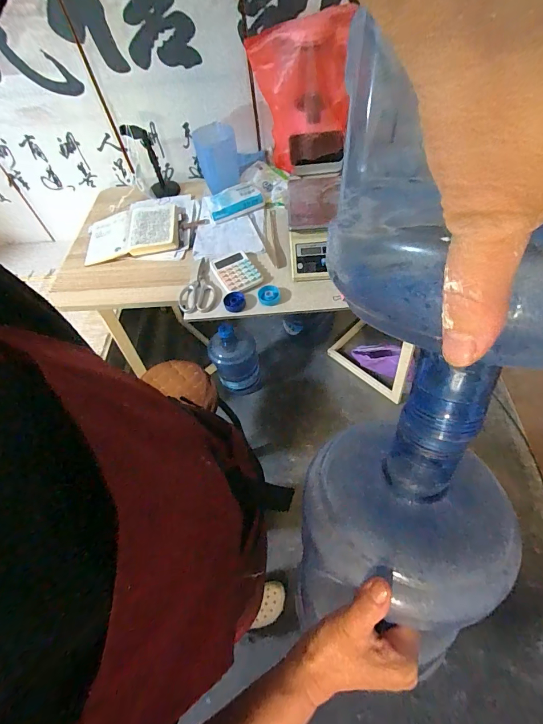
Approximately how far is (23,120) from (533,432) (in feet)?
7.756

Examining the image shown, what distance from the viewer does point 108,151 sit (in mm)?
1377

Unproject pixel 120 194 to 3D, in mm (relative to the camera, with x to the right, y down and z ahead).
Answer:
(-562, -632, 1341)

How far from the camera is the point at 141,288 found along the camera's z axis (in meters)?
1.036

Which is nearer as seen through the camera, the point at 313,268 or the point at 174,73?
the point at 313,268

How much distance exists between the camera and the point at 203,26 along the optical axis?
111.6 centimetres

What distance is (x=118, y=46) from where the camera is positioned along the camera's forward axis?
1.120m

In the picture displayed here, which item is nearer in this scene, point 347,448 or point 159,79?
point 347,448

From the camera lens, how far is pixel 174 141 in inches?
53.43

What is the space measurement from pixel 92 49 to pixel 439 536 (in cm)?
157.4

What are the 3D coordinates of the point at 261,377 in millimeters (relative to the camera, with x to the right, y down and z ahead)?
(-45, 75, 1842)

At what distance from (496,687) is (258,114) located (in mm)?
2015

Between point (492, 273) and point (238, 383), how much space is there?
59.99 inches

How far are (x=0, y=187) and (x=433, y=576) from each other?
197.3cm

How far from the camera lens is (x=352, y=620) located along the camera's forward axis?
26.9cm

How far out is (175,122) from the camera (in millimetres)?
1307

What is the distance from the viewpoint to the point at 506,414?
4.863 ft

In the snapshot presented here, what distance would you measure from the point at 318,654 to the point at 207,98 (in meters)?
1.553

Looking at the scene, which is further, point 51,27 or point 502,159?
point 51,27

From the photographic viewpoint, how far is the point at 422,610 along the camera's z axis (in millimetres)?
261

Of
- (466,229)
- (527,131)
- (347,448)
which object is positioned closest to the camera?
(527,131)

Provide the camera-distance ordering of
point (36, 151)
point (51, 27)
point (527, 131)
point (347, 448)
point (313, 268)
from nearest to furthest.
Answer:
point (527, 131) < point (347, 448) < point (313, 268) < point (51, 27) < point (36, 151)

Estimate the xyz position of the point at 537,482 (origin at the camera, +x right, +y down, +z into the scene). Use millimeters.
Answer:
(1035, 465, 1322)
